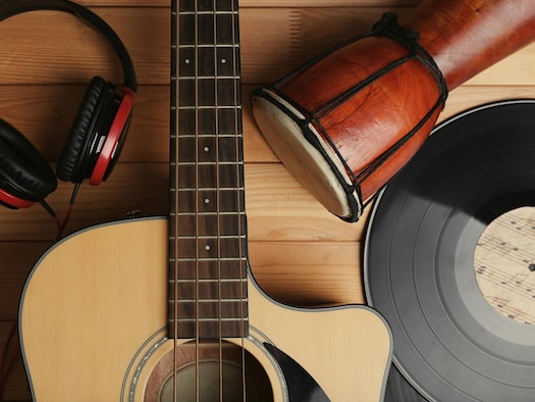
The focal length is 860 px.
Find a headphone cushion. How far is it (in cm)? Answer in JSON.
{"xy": [81, 133], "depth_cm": 71.4}
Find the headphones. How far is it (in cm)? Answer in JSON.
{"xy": [8, 145], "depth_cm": 73.4}
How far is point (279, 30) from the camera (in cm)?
82.9
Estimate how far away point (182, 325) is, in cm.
71.9
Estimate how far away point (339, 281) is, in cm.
82.1
